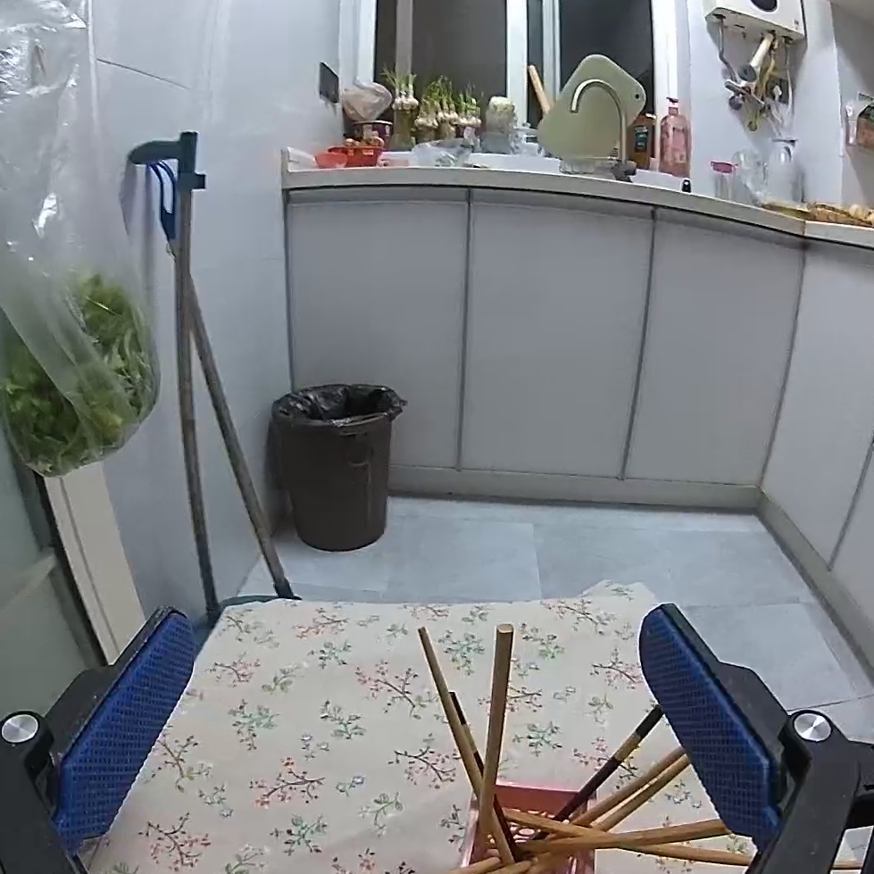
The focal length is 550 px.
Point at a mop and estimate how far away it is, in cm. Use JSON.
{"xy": [185, 376], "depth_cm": 62.3}
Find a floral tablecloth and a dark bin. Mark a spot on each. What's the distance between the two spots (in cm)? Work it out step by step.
Floral tablecloth: at (277, 753), depth ≈ 41.5 cm
Dark bin: at (335, 465), depth ≈ 107.8 cm
Gap in the image plane ≈ 24.5 cm
Depth gap = 107.8 - 41.5 = 66.3 cm
Total distance = √(gap in the image plane² + depth gap²) = √(24.5² + 66.3²) = 70.7 cm
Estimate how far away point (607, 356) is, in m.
1.179
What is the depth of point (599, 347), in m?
1.173
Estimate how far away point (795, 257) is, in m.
1.014
